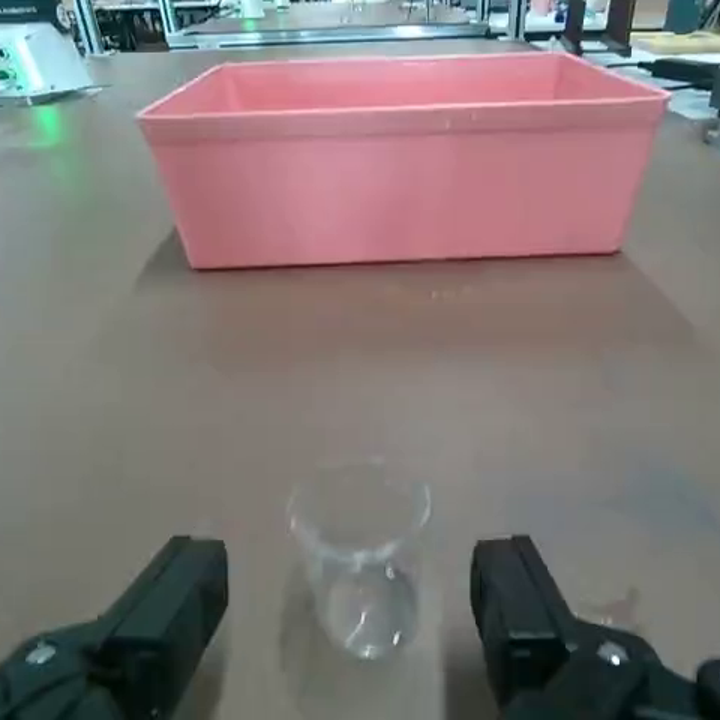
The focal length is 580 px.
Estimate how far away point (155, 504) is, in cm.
22.3
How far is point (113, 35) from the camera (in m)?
4.86
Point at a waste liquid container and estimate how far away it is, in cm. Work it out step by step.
Position in the image: (401, 180)
Edge pixels: (158, 168), (651, 149)
Size in the image = √((651 − 158)² + (168 − 149)²) = 493 px
Actual size ≈ 30.2 cm
Distance from the camera = focal length × actual size / size in the image = 580 × 30.2 / 493 = 35.5 cm
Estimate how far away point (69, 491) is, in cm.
22.9
